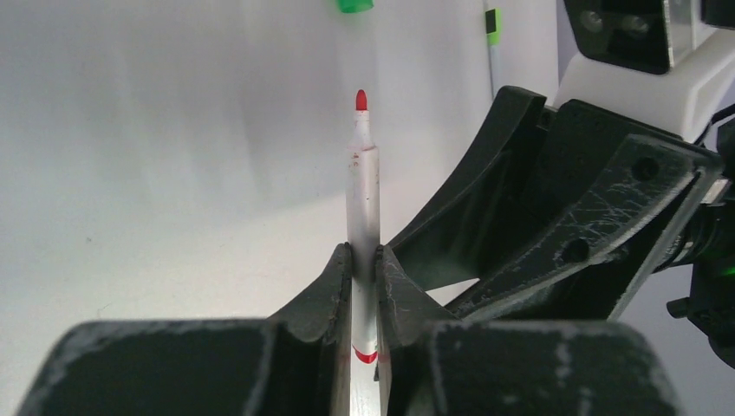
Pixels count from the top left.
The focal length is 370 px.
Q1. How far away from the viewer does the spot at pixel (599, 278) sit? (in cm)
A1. 13.5 centimeters.

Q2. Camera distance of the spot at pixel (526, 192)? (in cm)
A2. 16.7 centimeters.

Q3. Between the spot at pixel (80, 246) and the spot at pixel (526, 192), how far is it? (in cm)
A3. 18.8 centimeters.

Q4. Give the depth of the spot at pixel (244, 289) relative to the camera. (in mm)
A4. 200 millimeters.

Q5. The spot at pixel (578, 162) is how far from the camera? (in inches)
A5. 5.7 inches.

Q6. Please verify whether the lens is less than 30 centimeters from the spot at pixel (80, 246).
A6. Yes.

